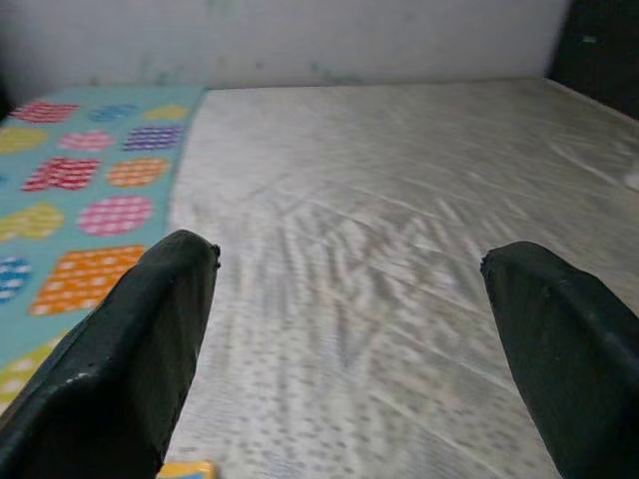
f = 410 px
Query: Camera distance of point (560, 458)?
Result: 7.5 cm
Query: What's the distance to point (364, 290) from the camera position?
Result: 59.7 cm
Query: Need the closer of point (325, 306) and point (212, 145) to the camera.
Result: point (325, 306)
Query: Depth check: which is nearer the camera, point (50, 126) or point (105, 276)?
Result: point (105, 276)
